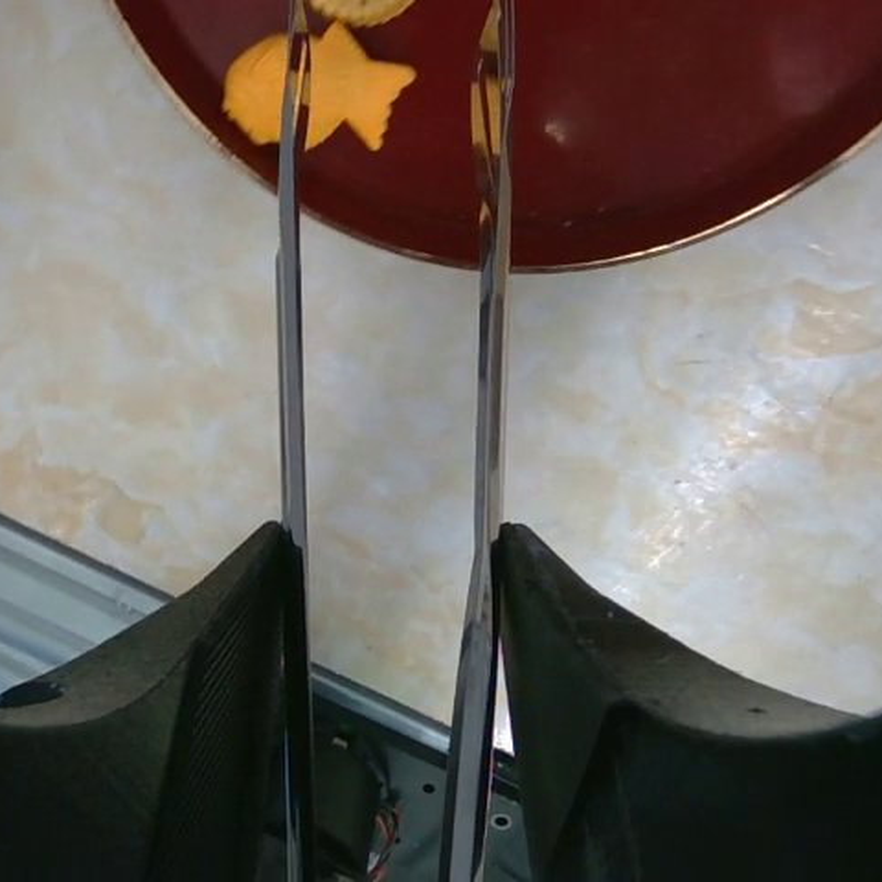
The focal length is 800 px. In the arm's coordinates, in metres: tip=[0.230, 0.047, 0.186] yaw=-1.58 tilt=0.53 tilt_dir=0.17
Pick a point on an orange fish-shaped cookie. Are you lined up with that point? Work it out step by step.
Orange fish-shaped cookie: pixel (355, 83)
Where the gripper would land: (440, 339)
Gap right in the picture ~ -0.029 m
Gap up in the picture ~ 0.091 m
Picture right, in the arm's axes = (cos(yaw), sin(yaw)) = (cos(-1.58), sin(-1.58)) = (-0.009, -1.000)
Picture up, in the arm's axes = (-sin(yaw), cos(yaw)) = (1.000, -0.009)
Move = gap right * picture right + gap up * picture up = -0.029 * (-0.009, -1.000) + 0.091 * (1.000, -0.009) = (0.091, 0.028) m
Goal = tip + move = (0.230, 0.047) + (0.091, 0.028) = (0.321, 0.075) m
Length of the move = sqrt(0.091**2 + 0.028**2) = 0.095 m
Lined up (within 0.02 m)? 0.095 >= 0.02, so no
